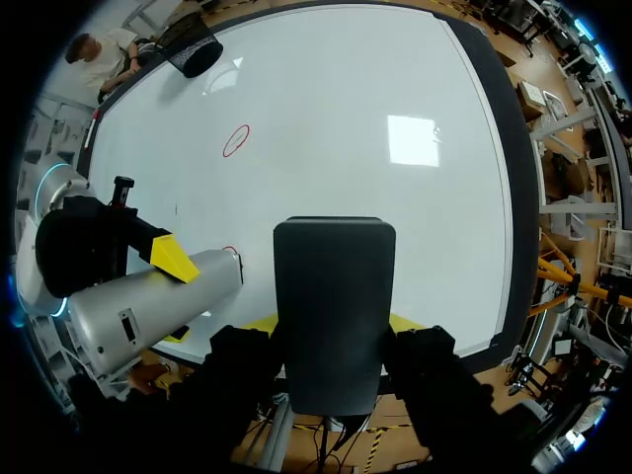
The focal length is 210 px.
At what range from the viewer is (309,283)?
0.082m

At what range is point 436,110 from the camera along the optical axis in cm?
19.5

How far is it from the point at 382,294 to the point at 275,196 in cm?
17.2

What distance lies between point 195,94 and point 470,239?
434 mm

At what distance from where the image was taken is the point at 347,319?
8.3cm

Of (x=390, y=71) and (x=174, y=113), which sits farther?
(x=174, y=113)

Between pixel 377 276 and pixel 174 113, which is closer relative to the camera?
pixel 377 276

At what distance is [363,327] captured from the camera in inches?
3.28

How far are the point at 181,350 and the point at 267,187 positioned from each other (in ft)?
1.011

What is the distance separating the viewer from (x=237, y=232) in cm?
22.4

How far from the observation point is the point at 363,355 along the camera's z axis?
8.5cm

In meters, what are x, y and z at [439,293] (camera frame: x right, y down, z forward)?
(0.132, 0.066, 0.214)

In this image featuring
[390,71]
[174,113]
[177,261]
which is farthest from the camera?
[174,113]

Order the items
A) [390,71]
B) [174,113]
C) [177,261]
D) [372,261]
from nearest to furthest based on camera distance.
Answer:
[372,261] → [177,261] → [390,71] → [174,113]

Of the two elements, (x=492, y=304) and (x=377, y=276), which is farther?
(x=492, y=304)

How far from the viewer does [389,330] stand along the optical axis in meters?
0.087

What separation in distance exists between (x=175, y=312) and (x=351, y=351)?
0.401 feet

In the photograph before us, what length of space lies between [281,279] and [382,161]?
176mm

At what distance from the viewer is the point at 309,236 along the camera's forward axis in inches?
3.15

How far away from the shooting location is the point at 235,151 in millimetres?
216

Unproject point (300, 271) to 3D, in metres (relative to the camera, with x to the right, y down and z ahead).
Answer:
(-0.011, 0.013, 0.082)

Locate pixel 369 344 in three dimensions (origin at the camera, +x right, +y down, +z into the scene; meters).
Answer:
(0.019, 0.048, 0.084)

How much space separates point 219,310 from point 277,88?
0.295m
